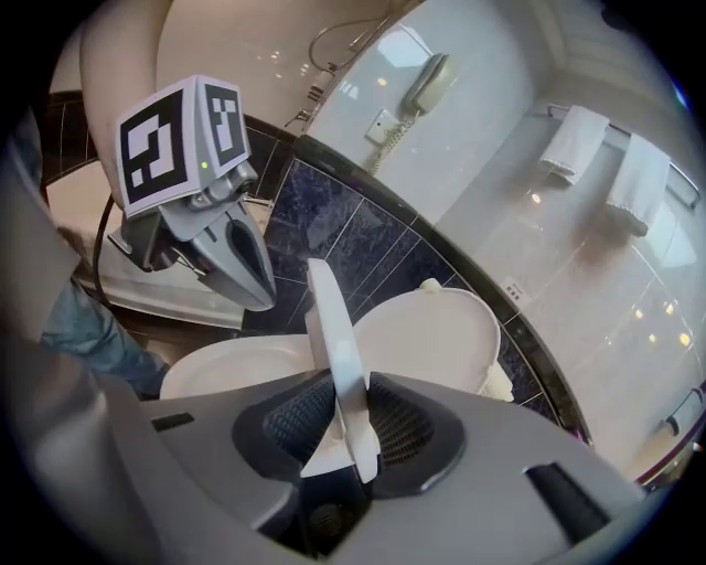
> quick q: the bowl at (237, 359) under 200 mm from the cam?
No.
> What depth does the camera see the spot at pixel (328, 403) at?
The picture puts the spot at pixel (328, 403) at a depth of 93 mm.
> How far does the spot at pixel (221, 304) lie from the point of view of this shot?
Looking through the camera, the spot at pixel (221, 304) is about 635 mm away.
